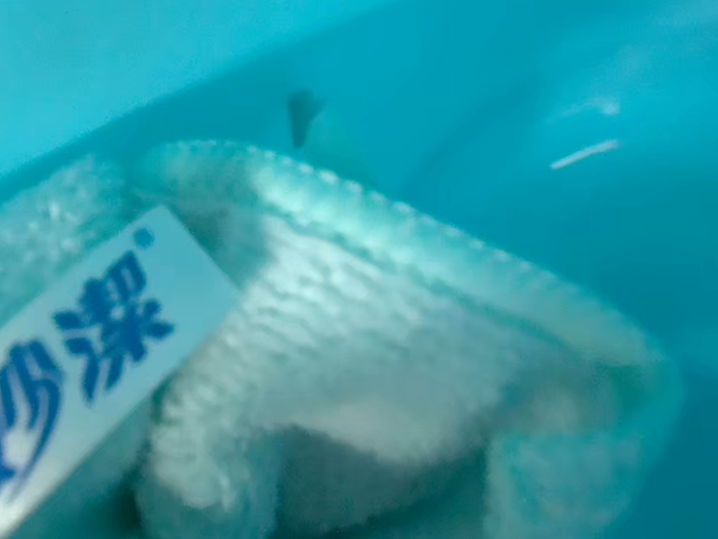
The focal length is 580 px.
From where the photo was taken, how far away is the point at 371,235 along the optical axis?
7.1 centimetres

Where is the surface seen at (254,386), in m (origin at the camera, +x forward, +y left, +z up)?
(0.071, 0.013, -0.013)

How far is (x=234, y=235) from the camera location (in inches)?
2.71

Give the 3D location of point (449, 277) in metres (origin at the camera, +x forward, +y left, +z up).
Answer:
(0.072, -0.009, -0.001)

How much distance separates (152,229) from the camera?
64 mm

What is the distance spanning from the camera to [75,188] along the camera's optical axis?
63 mm

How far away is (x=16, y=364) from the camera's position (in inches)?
2.18

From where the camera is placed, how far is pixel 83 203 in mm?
63

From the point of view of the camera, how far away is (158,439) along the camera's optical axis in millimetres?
68

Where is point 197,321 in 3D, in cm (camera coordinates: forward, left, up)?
(6.6, 1.9, -0.6)

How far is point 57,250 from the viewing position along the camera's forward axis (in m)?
0.06

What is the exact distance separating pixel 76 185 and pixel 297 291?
0.095 feet

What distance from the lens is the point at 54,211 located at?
0.203 ft
